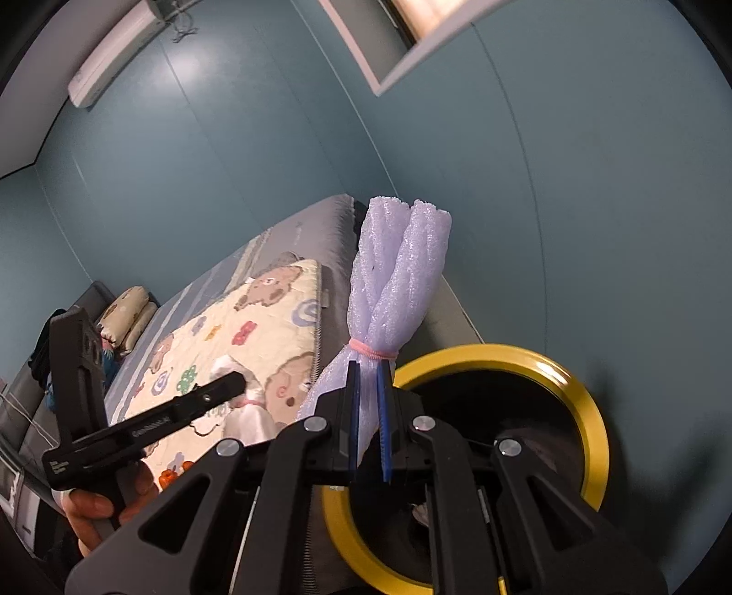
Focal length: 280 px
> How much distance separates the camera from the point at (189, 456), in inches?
15.5
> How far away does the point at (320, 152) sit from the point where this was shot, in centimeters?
150.1
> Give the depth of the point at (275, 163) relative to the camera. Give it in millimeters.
1503
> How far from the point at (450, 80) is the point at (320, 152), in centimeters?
141.5
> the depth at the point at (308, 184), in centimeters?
160.5
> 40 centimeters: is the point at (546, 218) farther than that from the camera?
No
